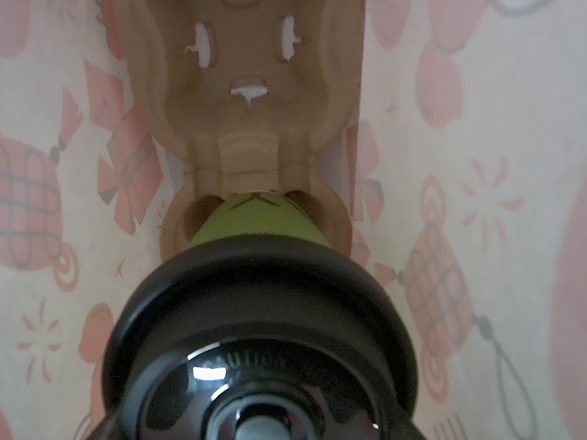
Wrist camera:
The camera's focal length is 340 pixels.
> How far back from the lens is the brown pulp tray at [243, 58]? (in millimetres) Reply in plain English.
Approximately 181 millimetres.
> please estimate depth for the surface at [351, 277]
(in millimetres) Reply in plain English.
It's 87 millimetres away.
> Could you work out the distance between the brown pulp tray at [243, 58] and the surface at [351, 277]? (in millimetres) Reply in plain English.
Around 140 millimetres, point to point.
